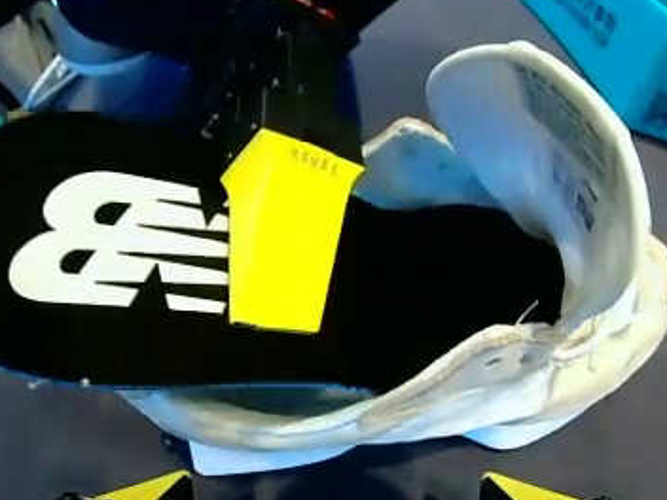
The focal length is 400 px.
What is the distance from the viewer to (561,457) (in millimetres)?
166

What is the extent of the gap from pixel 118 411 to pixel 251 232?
177mm

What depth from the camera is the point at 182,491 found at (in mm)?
89

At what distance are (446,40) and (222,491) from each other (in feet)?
1.47

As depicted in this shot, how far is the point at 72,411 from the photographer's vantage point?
0.19m

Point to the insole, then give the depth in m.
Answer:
(86, 249), 0.065 m

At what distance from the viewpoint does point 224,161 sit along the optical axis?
0.293 feet

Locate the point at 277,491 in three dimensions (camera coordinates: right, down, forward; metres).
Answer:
(-0.028, 0.115, 0.166)

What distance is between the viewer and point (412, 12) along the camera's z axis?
42.5cm

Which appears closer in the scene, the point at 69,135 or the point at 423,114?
the point at 69,135

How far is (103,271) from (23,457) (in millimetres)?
222

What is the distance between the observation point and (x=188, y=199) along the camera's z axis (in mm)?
81

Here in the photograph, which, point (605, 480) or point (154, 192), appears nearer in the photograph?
point (154, 192)

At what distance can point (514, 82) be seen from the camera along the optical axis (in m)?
0.08

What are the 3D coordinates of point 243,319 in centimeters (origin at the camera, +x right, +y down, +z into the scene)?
(-1.8, 1.4, 7.9)

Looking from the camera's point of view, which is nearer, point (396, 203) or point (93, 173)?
point (93, 173)

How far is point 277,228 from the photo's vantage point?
80 mm

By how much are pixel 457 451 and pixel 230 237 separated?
0.16 metres
